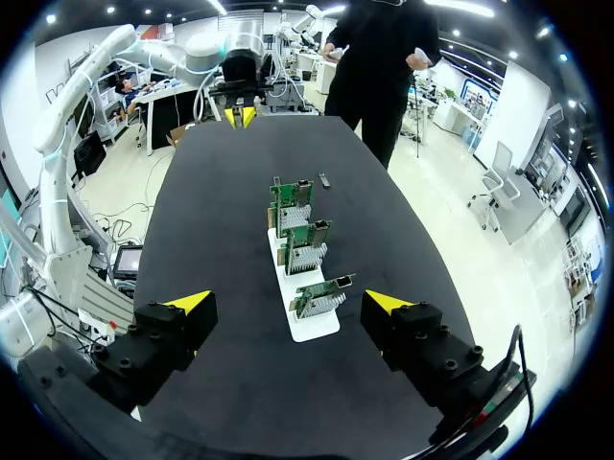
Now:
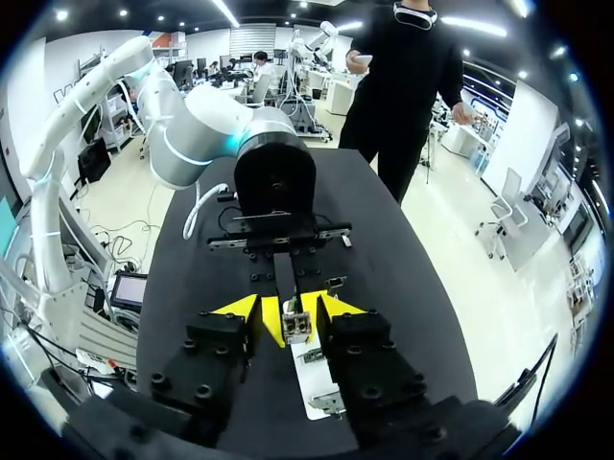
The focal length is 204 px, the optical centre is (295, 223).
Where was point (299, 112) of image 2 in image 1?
[289, 92]
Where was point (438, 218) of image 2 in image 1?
[430, 190]
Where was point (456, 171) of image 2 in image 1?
[448, 147]
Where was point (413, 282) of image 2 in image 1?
[390, 217]
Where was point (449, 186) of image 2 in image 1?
[440, 161]
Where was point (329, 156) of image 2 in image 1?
[312, 121]
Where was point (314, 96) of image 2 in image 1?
[304, 77]
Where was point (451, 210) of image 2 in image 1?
[442, 183]
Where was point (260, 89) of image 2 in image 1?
hidden
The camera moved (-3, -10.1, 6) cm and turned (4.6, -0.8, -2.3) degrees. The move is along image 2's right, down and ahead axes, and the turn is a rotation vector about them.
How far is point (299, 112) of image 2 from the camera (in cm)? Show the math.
In image 1: (289, 92)
Lens distortion: too large to triangulate
Estimated depth ≈ 227.6 cm
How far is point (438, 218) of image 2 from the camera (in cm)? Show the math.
In image 1: (430, 190)
Lens distortion: too large to triangulate
Estimated depth ≈ 175.0 cm
